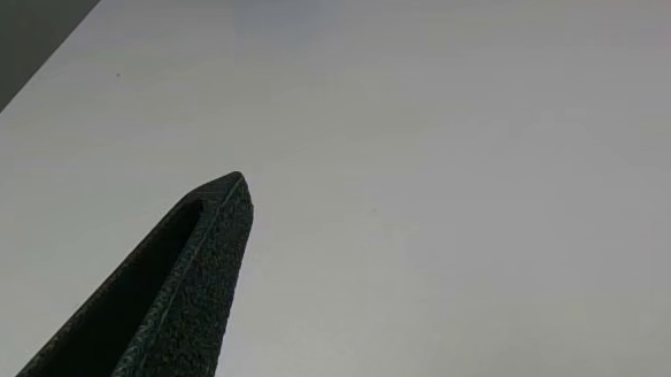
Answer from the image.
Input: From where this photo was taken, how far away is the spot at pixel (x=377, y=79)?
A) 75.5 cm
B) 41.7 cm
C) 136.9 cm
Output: B
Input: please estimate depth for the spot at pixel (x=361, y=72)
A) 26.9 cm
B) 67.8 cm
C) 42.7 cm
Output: C
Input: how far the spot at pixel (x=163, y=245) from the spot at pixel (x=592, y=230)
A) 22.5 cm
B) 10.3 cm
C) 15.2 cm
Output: A
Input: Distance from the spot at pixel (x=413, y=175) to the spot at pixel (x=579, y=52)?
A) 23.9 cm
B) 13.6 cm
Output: B
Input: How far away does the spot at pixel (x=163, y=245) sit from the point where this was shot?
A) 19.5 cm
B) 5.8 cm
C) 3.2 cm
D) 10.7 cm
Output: D
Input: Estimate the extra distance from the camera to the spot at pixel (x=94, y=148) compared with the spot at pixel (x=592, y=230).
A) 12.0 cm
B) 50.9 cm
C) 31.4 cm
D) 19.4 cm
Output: A
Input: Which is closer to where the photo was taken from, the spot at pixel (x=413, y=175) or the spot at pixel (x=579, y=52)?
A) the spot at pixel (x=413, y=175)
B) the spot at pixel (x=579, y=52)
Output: A
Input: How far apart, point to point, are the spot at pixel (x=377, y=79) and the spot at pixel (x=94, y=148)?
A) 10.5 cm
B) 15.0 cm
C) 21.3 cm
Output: B
